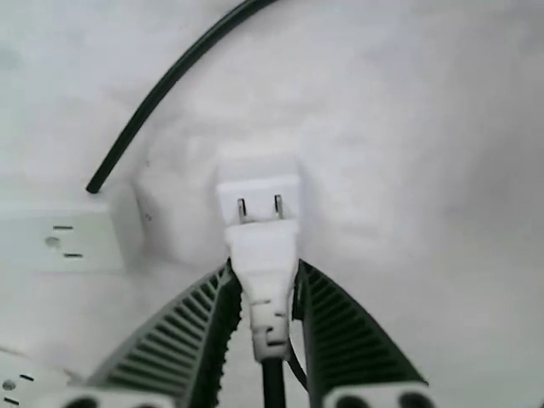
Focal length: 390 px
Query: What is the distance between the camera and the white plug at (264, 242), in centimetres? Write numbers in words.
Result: Twelve centimetres.
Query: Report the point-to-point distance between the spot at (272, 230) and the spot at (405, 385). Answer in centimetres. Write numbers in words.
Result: Six centimetres.
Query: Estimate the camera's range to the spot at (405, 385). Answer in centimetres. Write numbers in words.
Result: Eight centimetres.
